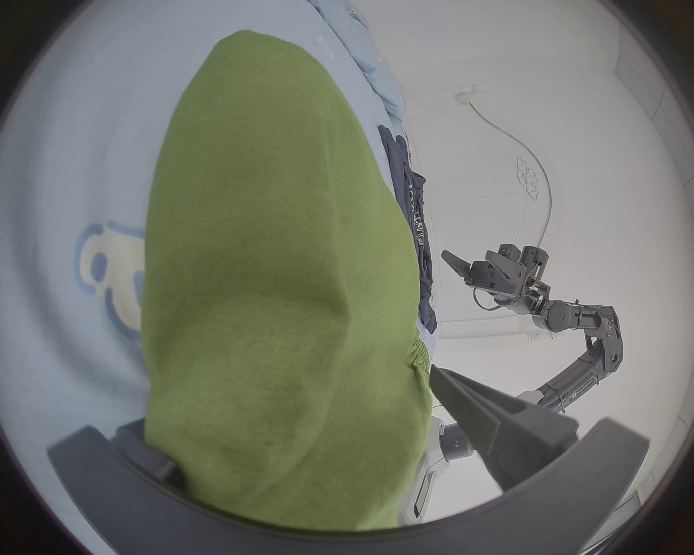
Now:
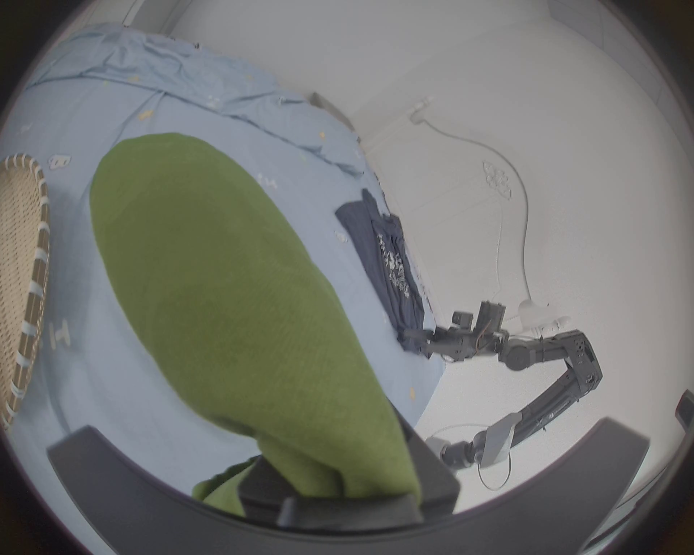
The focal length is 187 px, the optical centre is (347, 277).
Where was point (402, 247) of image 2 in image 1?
[421, 208]
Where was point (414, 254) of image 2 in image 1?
[429, 223]
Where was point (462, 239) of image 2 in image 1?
[481, 223]
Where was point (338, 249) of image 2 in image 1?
[379, 156]
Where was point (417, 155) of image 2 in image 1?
[453, 131]
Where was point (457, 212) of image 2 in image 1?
[481, 195]
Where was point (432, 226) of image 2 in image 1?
[453, 202]
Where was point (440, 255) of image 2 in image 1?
[453, 232]
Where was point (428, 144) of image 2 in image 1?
[468, 125]
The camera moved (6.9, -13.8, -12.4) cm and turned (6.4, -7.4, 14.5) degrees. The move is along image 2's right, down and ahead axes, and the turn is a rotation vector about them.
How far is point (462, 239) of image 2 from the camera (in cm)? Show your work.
Same point in image 1: (481, 223)
Lens distortion: too large to triangulate
Depth by eye ≈ 77.4 cm
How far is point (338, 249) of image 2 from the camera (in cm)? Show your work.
Same point in image 1: (379, 156)
Lens distortion: too large to triangulate
Depth by eye ≈ 45.9 cm
